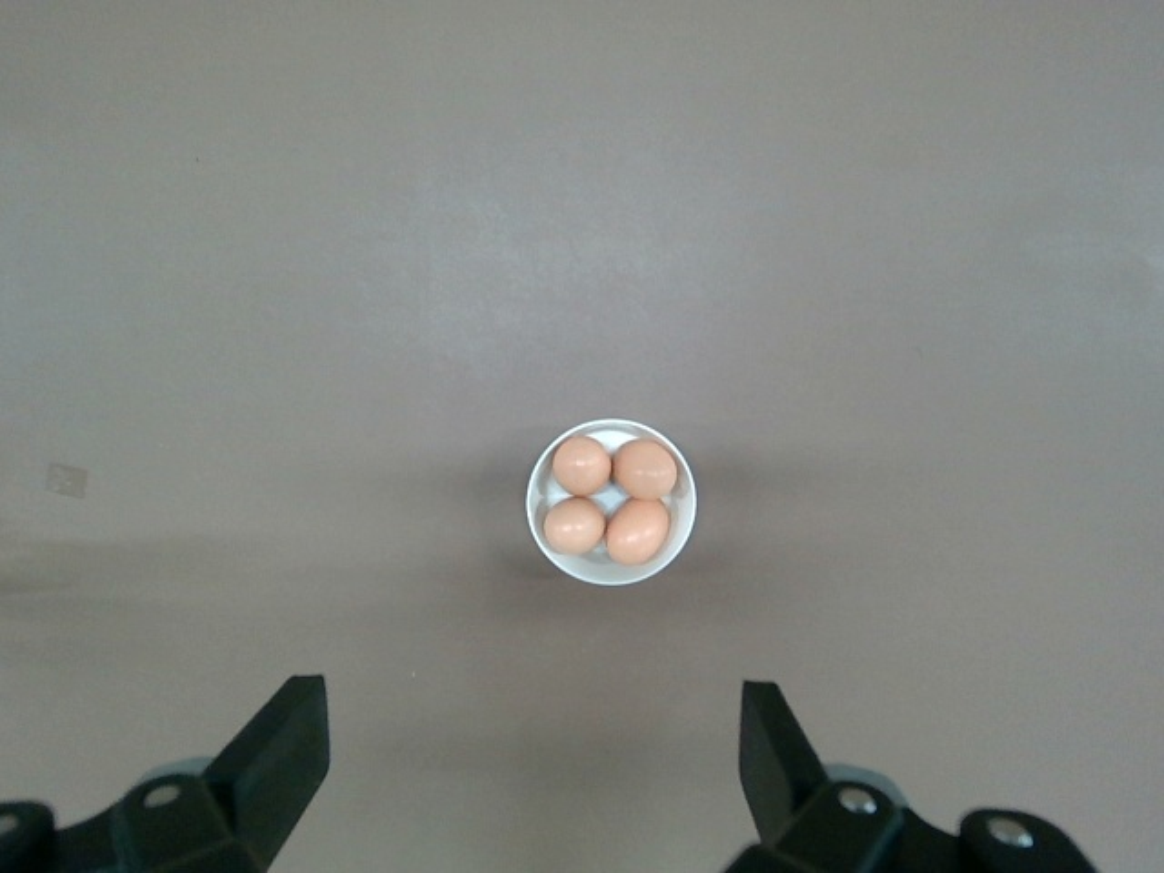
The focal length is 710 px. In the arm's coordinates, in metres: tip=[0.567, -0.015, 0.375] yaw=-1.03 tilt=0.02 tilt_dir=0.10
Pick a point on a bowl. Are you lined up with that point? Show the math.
Bowl: at (595, 568)
Going straight down, the gripper lands at: (561, 480)
Error right in the image ≈ 0.024 m
Error up in the image ≈ -0.067 m
Image right, in the arm's axes = (cos(yaw), sin(yaw)) = (cos(-1.03), sin(-1.03)) = (0.515, -0.857)
Image up, in the arm's axes = (-sin(yaw), cos(yaw)) = (0.857, 0.515)
Move = error right × image right + error up × image up = 0.024 × (0.515, -0.857) + (-0.067) × (0.857, 0.515) = (-0.045, -0.055) m
New position = tip + move = (0.567, -0.015) + (-0.045, -0.055) = (0.522, -0.070) m
Distance to move = √((-0.045)² + (-0.055)²) = 0.071 m
Lined up (within 0.02 m)? 0.071 ≥ 0.02, so no
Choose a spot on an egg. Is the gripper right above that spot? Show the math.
Egg: at (637, 531)
Going straight down, the gripper lands at: (561, 480)
Error right in the image ≈ 0.053 m
Error up in the image ≈ -0.038 m
Image right, in the arm's axes = (cos(yaw), sin(yaw)) = (cos(-1.03), sin(-1.03)) = (0.515, -0.857)
Image up, in the arm's axes = (-sin(yaw), cos(yaw)) = (0.857, 0.515)
Move = error right × image right + error up × image up = 0.053 × (0.515, -0.857) + (-0.038) × (0.857, 0.515) = (-0.005, -0.065) m
New position = tip + move = (0.567, -0.015) + (-0.005, -0.065) = (0.562, -0.080) m
Distance to move = √((-0.005)² + (-0.065)²) = 0.065 m
Lined up (within 0.02 m)? 0.065 ≥ 0.02, so no
